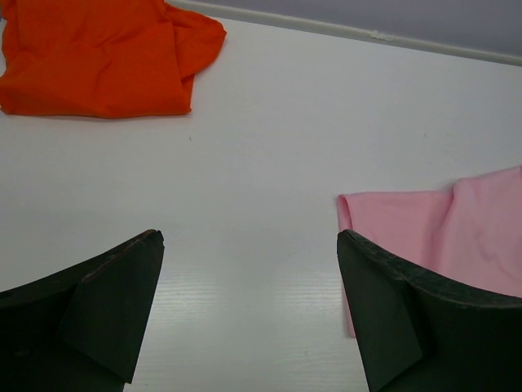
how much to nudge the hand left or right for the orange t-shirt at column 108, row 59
Left 19.9 cm.

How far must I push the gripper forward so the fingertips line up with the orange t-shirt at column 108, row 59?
Around 32.9 cm.

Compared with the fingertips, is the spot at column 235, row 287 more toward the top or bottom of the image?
Bottom.

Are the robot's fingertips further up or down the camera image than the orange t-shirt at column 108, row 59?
Down.

